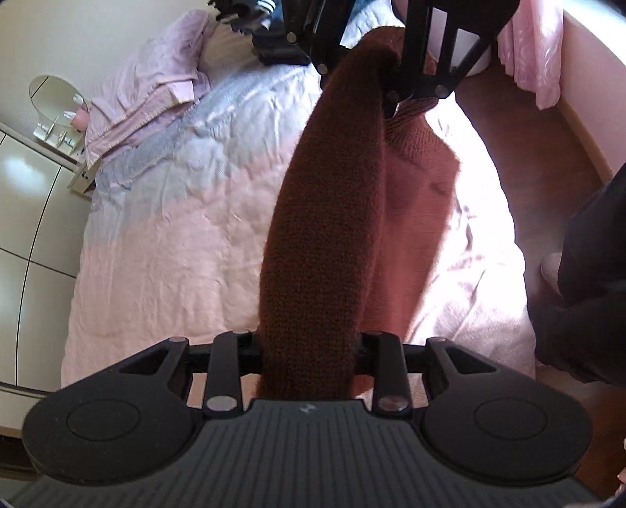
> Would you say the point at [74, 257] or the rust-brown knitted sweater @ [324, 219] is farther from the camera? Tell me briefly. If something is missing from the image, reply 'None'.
The point at [74, 257] is farther.
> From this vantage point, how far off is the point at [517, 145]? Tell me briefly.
Roughly 85.6 cm from the viewpoint.
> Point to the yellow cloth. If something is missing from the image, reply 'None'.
None
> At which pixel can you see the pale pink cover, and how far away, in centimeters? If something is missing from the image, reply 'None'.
[164, 254], 66.2 cm
